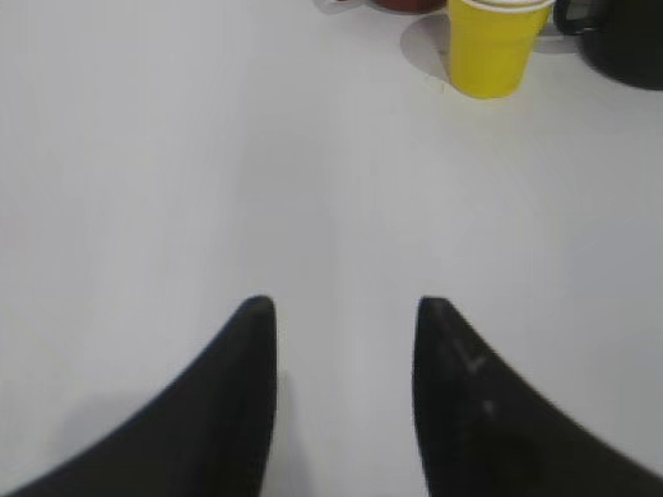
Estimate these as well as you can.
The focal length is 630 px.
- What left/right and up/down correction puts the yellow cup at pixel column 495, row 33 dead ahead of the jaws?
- 9.4 cm right / 2.1 cm up.
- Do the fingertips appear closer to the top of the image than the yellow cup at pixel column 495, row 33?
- No.
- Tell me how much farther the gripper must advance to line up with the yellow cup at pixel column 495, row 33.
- 27.8 cm.
